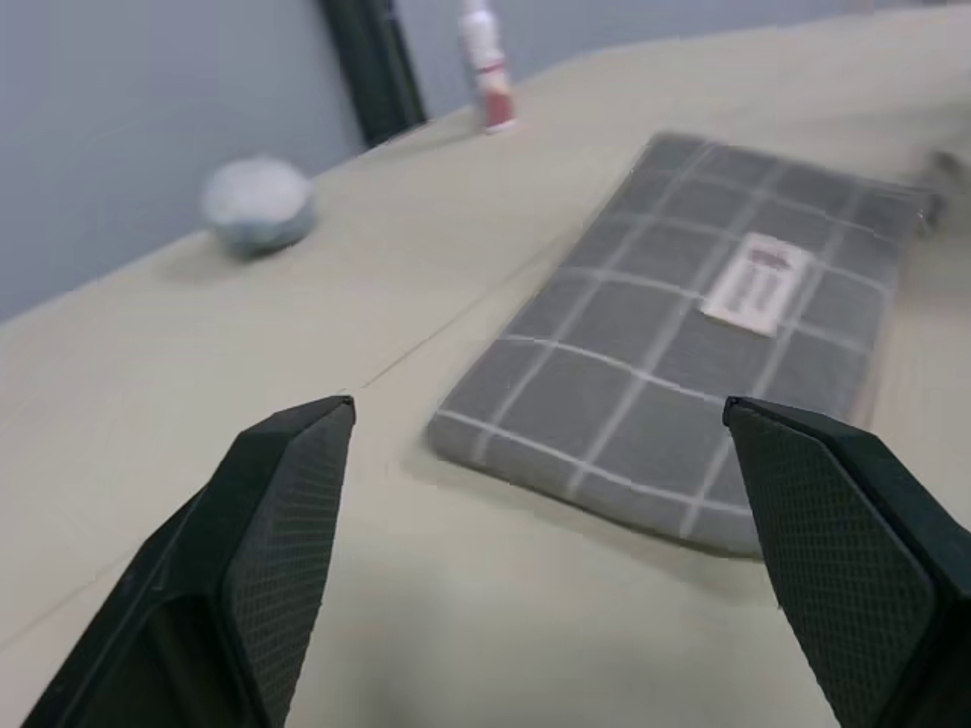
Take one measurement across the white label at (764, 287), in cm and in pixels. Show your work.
Actual size ≈ 2.5 cm
Opposite edges: (727, 268), (789, 300)
Size in pixels = √((789 − 727)² + (300 − 268)²) = 70 px
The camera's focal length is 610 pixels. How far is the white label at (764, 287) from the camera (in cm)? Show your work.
Depth = focal length × actual size / size in pixels = 610 × 2.5 / 70 = 21.8 cm
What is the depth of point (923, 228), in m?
0.255
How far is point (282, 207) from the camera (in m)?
0.440
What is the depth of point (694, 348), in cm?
20.3
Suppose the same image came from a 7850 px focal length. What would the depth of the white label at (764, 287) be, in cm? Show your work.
Depth = focal length × actual size / size in pixels = 7850 × 2.5 / 70 = 280.4 cm
